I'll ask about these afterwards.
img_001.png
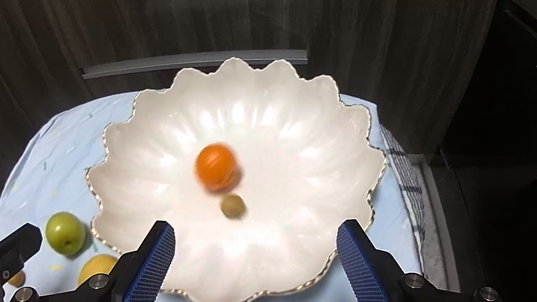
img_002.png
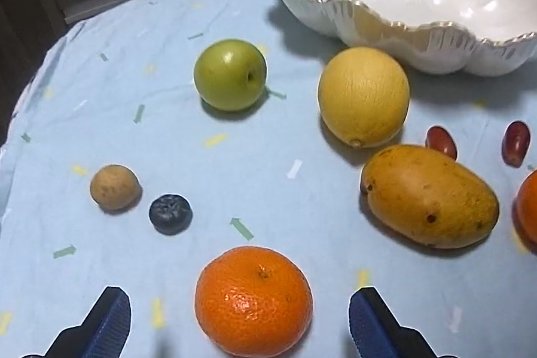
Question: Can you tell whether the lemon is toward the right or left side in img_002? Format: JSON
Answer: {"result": "right"}

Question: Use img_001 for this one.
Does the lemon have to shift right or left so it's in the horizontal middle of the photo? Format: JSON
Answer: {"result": "right"}

